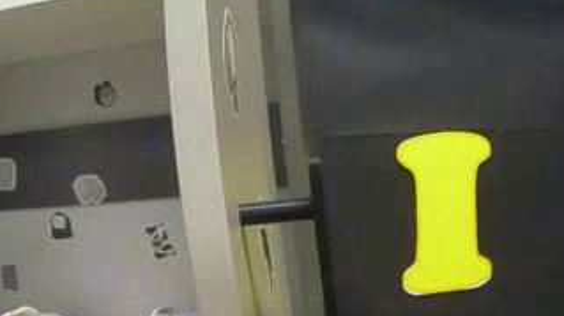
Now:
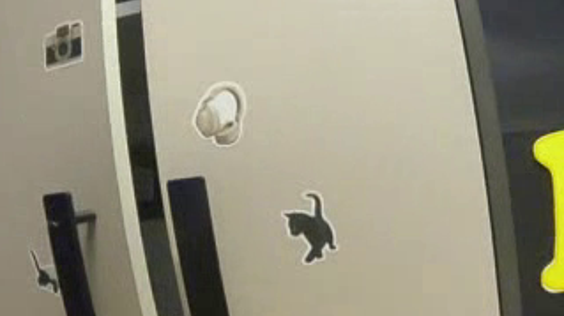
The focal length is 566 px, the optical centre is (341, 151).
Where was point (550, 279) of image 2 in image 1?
[412, 282]
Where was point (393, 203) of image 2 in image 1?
hidden
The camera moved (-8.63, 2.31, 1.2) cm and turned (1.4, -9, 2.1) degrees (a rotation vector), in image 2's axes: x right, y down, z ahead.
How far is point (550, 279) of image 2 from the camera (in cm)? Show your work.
Match in image 1: (412, 282)
Lens distortion: too large to triangulate
Depth: about 93.3 cm
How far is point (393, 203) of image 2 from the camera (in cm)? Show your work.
Match in image 1: hidden, so can't triangulate
Depth: about 43.1 cm
